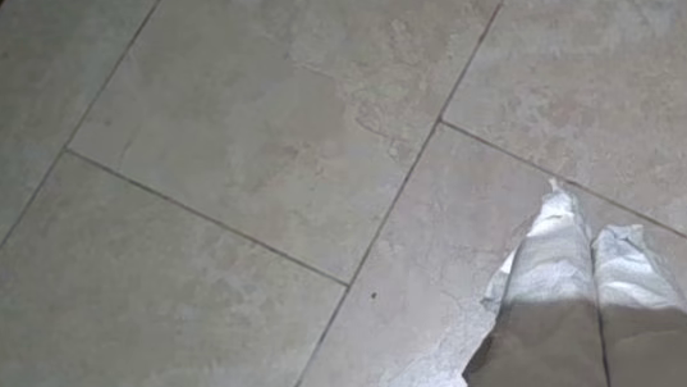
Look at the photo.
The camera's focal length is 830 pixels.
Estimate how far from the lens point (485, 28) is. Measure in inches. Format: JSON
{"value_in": 39.7}
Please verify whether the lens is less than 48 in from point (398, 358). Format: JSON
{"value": true}
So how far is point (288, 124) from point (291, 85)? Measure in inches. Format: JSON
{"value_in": 1.9}
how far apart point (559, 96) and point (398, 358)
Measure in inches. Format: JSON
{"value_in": 14.0}
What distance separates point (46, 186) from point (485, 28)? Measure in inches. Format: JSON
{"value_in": 20.8}
